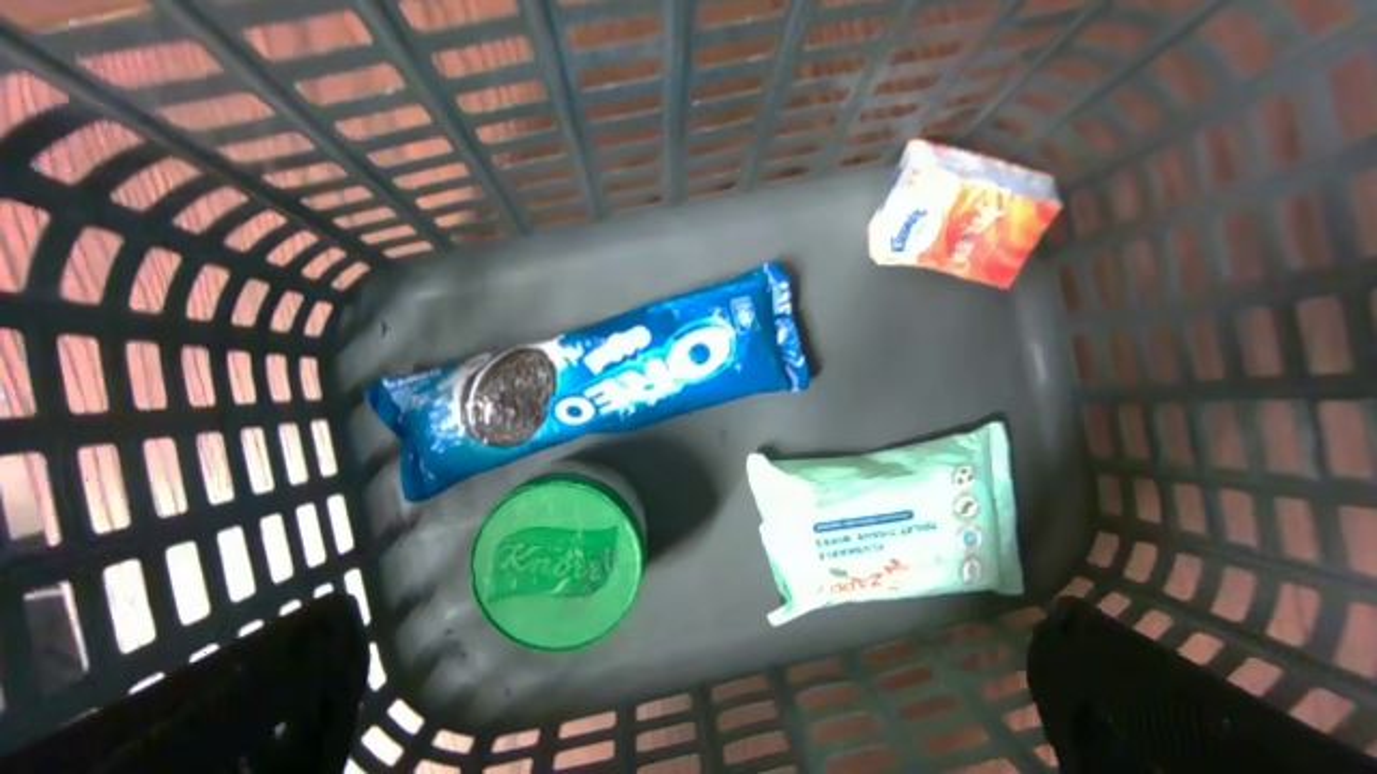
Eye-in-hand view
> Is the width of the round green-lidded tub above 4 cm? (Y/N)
Y
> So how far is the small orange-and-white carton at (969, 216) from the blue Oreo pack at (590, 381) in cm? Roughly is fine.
19
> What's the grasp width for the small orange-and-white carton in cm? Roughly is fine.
8
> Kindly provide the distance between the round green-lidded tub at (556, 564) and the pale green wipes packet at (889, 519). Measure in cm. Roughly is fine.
16
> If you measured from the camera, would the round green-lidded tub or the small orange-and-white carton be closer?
round green-lidded tub
